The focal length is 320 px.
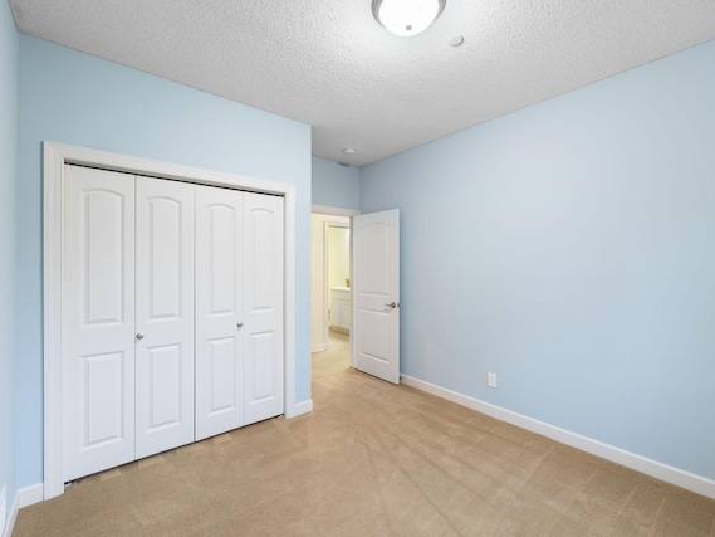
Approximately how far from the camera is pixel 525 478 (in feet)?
6.98

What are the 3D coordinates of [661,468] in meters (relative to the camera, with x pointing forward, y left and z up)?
(2.10, -2.01, -1.32)

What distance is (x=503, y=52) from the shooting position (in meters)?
2.07

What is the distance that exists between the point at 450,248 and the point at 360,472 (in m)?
2.24

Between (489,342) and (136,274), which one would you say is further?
(489,342)

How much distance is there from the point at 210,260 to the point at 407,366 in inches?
99.4

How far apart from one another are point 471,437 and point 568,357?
3.33 ft

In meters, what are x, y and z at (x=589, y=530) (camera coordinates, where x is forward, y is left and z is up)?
(1.70, -1.24, -1.39)

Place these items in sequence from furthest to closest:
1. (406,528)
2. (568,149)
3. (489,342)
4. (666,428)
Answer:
(489,342)
(568,149)
(666,428)
(406,528)

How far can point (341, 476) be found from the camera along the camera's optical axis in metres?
2.17

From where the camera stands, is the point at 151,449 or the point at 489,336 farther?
the point at 489,336

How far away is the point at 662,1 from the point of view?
166cm

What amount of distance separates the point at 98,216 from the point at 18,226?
1.24ft

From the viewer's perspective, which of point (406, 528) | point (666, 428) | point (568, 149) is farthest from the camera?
point (568, 149)

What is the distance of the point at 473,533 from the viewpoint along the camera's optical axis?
1.69 metres

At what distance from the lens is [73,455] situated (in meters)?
2.11

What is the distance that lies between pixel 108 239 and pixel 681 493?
4.02 meters

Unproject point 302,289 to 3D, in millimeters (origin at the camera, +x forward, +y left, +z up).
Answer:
(3122, 523, -205)

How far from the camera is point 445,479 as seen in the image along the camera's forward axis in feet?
6.95

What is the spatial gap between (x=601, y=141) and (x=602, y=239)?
2.41ft

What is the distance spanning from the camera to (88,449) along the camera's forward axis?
85.1 inches

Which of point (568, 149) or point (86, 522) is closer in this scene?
point (86, 522)

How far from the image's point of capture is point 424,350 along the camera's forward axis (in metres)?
3.72
